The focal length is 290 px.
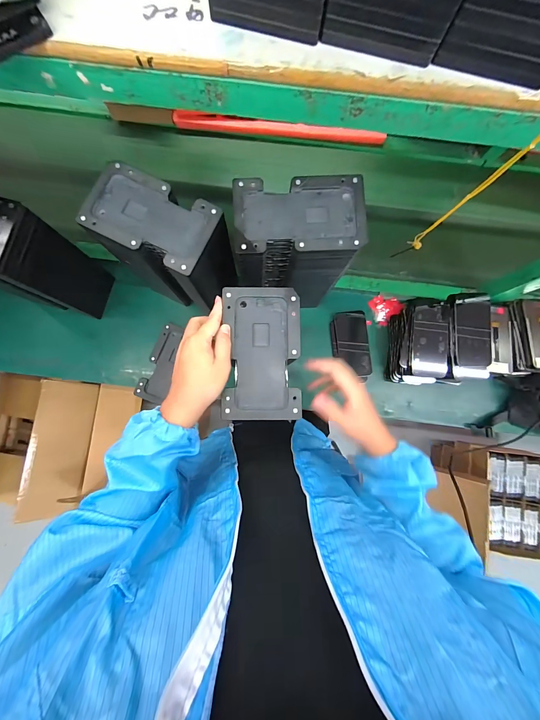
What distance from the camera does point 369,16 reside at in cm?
27.0

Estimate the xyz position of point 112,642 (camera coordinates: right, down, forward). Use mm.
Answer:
(-110, 196, 203)

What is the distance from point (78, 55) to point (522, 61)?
0.437 meters

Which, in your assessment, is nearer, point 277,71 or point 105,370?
point 277,71

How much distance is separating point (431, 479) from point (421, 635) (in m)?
0.233

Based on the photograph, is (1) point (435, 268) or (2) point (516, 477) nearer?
(1) point (435, 268)

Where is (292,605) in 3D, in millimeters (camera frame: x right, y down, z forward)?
(17, 192, 233)

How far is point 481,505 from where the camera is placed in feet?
3.424

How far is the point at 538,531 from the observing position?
115.5 centimetres

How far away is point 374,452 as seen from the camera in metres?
0.427

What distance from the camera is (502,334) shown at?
69.6 cm

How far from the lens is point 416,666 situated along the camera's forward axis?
201 millimetres

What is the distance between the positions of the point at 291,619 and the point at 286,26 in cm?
53.0

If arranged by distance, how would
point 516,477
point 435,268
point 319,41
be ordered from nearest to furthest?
1. point 319,41
2. point 435,268
3. point 516,477

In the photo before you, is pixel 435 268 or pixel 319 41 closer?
pixel 319 41

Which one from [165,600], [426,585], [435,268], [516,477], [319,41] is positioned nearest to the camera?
[165,600]

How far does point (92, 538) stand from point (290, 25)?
1.869 ft

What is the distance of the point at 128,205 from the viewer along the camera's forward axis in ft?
1.428

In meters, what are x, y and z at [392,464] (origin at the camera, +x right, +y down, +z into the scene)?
(0.168, 0.144, 0.414)

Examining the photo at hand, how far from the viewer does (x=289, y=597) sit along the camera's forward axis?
0.775 ft

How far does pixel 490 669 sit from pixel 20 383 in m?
1.259

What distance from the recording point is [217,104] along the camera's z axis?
0.332 meters

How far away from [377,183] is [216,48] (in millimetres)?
687
